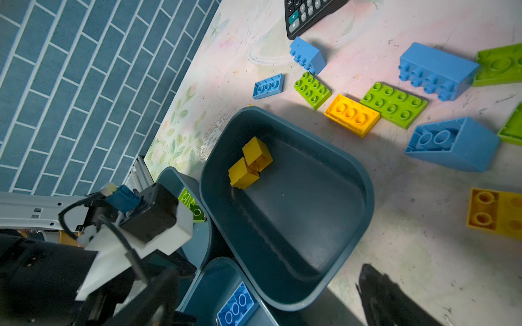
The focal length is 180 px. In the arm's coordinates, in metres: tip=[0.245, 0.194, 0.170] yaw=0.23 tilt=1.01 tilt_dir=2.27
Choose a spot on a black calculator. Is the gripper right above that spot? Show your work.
Black calculator: at (303, 11)
Where the gripper would land: (340, 260)
Gap right in the picture ~ 0.002 m
Gap up in the picture ~ 0.391 m
Picture right, in the arm's axes = (cos(yaw), sin(yaw)) = (cos(0.23), sin(0.23)) = (0.974, 0.228)
Picture up, in the arm's axes = (-sin(yaw), cos(yaw)) = (-0.228, 0.974)
Move = gap right * picture right + gap up * picture up = 0.002 * (0.974, 0.228) + 0.391 * (-0.228, 0.974) = (-0.087, 0.381) m
New position = tip + move = (0.245, 0.194) + (-0.087, 0.381) = (0.158, 0.575) m
Length of the move = sqrt((-0.087)**2 + 0.381**2) = 0.391 m
Lined up (within 0.02 m)? 0.391 >= 0.02, so no
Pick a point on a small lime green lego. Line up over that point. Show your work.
Small lime green lego: at (308, 87)
Where the gripper would land: (340, 260)
Gap right in the picture ~ -0.009 m
Gap up in the picture ~ 0.238 m
Picture right, in the arm's axes = (cos(yaw), sin(yaw)) = (cos(0.23), sin(0.23)) = (0.974, 0.228)
Picture up, in the arm's axes = (-sin(yaw), cos(yaw)) = (-0.228, 0.974)
Move = gap right * picture right + gap up * picture up = -0.009 * (0.974, 0.228) + 0.238 * (-0.228, 0.974) = (-0.063, 0.230) m
New position = tip + move = (0.245, 0.194) + (-0.063, 0.230) = (0.182, 0.424) m
Length of the move = sqrt((-0.063)**2 + 0.230**2) = 0.238 m
Already lined up (within 0.02 m)? 0.238 >= 0.02, so no
